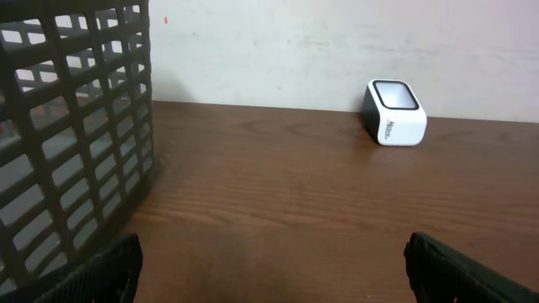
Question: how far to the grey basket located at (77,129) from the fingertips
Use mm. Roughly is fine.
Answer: Around 180 mm.

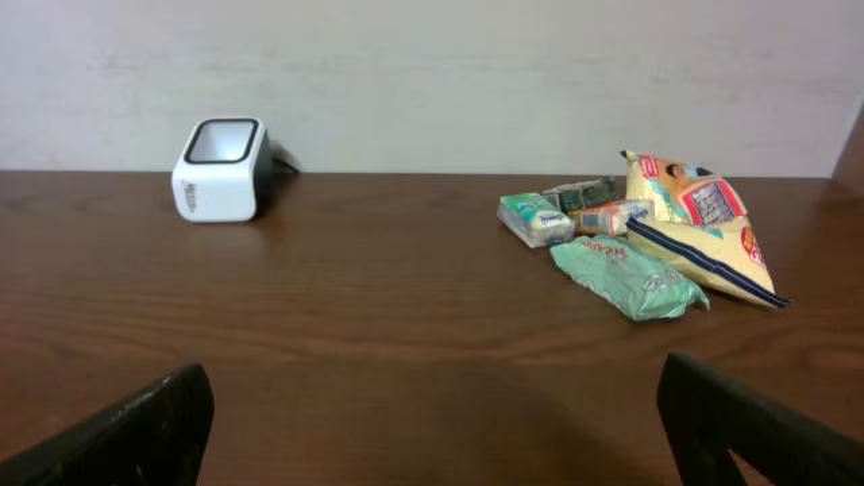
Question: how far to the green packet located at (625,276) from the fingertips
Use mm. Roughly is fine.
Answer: Around 306 mm.

